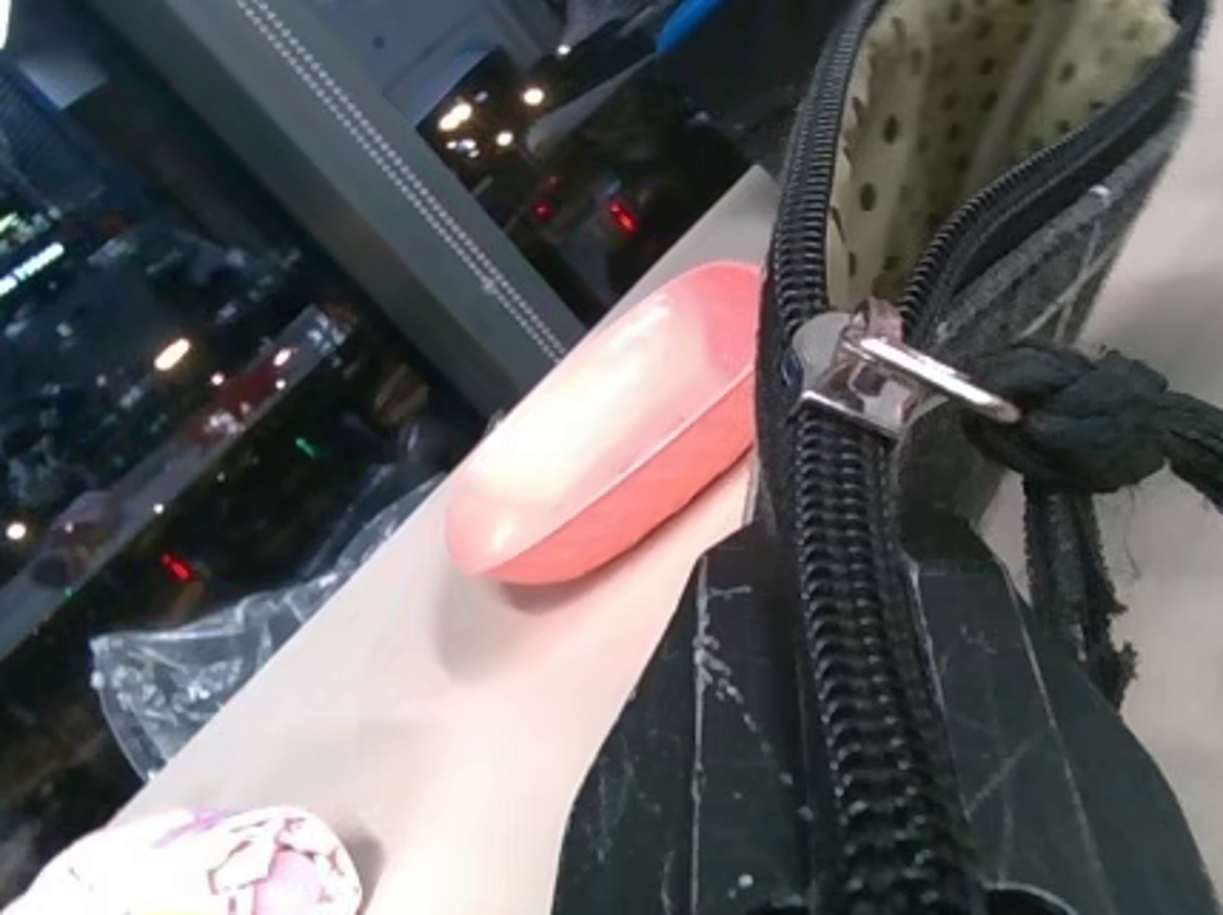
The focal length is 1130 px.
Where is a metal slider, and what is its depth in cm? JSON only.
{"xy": [868, 377], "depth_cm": 7.9}
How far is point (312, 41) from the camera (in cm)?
66.2
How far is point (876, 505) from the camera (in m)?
0.073
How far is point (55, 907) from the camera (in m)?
0.303
